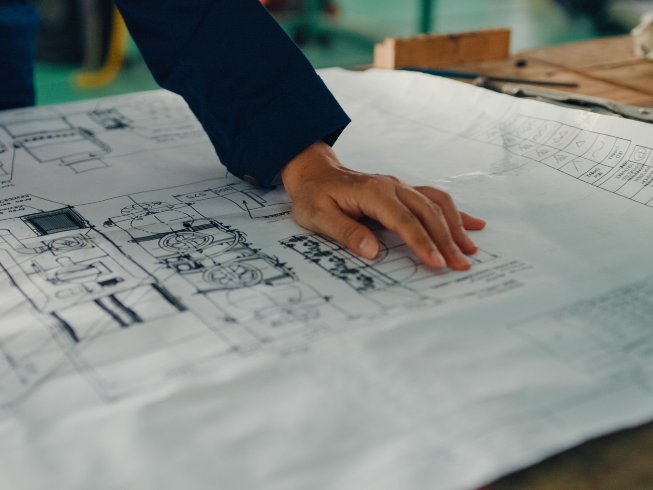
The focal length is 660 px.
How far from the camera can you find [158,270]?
19.3 inches

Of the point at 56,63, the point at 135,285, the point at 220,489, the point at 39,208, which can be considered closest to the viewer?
the point at 220,489

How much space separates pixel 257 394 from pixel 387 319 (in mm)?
108

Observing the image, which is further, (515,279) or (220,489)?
(515,279)

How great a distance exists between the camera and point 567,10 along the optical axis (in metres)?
3.24

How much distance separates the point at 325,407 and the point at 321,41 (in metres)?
2.72

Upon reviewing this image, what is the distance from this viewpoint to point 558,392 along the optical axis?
0.36 metres

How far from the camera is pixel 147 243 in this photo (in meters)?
0.53

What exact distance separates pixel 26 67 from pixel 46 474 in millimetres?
728

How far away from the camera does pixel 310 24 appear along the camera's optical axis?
2.84m

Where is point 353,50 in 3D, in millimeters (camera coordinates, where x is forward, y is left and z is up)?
(2851, -115, 837)

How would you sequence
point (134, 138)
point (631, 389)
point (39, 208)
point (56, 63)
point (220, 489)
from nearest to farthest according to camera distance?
point (220, 489) < point (631, 389) < point (39, 208) < point (134, 138) < point (56, 63)

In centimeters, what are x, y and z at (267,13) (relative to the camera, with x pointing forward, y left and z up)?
(65, 6, 23)

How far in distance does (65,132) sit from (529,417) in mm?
657

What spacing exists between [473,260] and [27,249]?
35 centimetres

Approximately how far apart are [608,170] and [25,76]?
0.74m

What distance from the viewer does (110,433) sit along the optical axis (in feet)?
1.08

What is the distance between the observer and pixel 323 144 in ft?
2.13

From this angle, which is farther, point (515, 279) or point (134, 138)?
point (134, 138)

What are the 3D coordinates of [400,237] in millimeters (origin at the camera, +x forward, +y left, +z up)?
(556, -61, 6)

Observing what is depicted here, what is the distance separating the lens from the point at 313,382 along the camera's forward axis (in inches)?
14.5

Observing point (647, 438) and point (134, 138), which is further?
point (134, 138)

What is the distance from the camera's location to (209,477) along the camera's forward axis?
31cm
